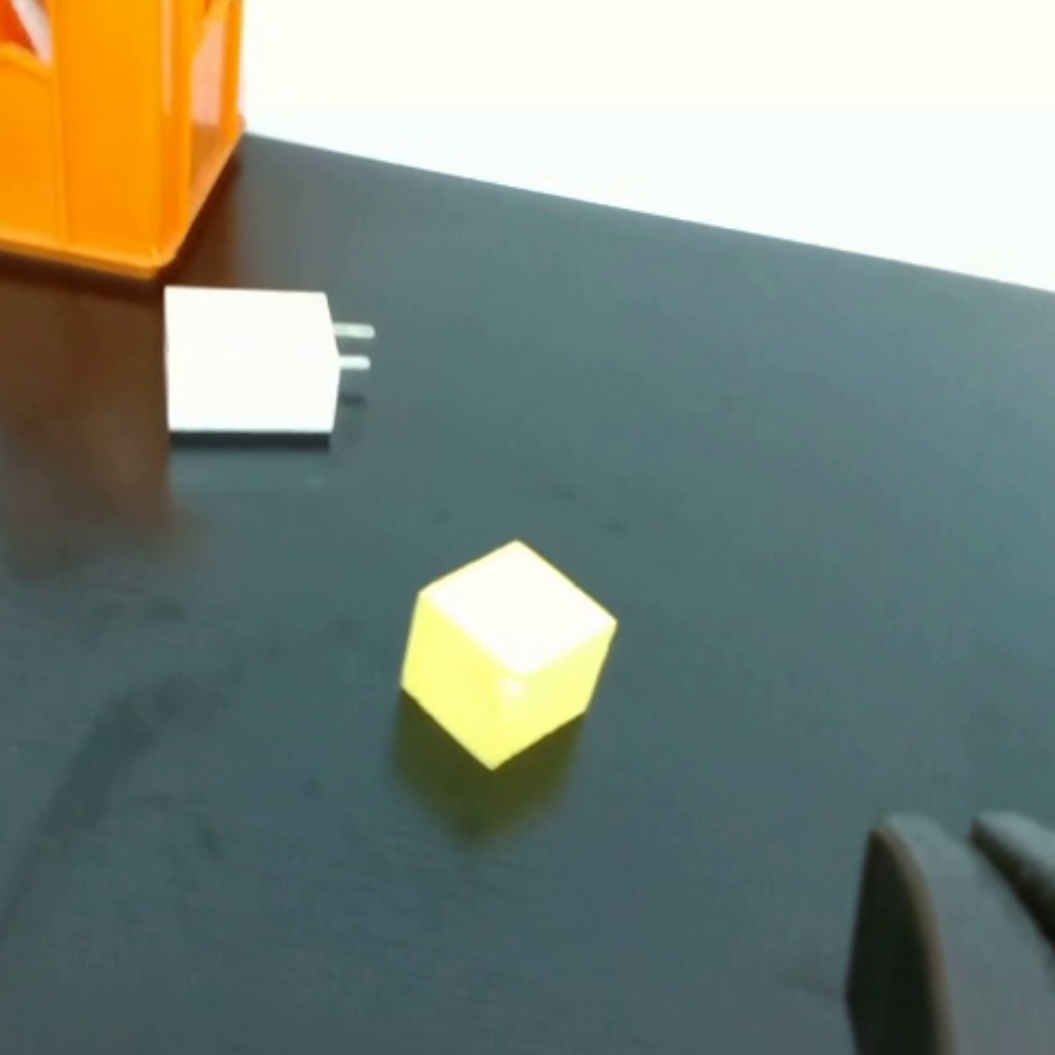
Is the white charger plug seen at column 253, row 363 more than 2 cm in width? Answer: Yes
closest to cam between the yellow cube seen at column 504, row 651 and the white charger plug seen at column 253, row 363? Answer: The yellow cube
